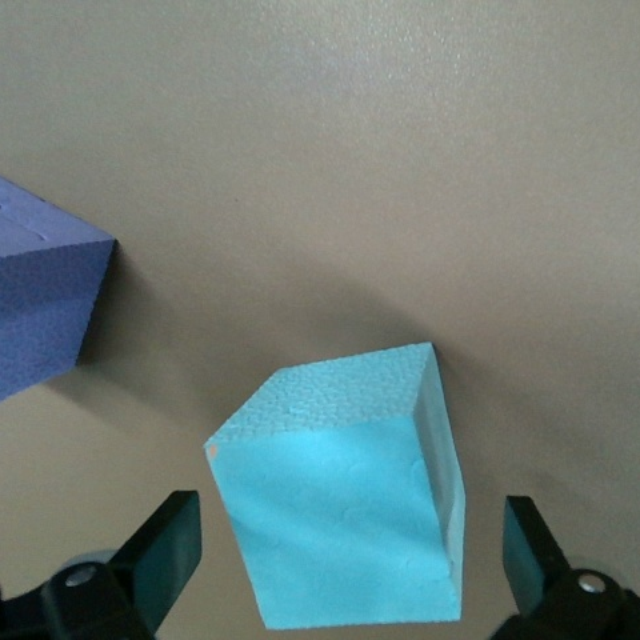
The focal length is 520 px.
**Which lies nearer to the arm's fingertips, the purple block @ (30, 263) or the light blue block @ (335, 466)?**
The light blue block.

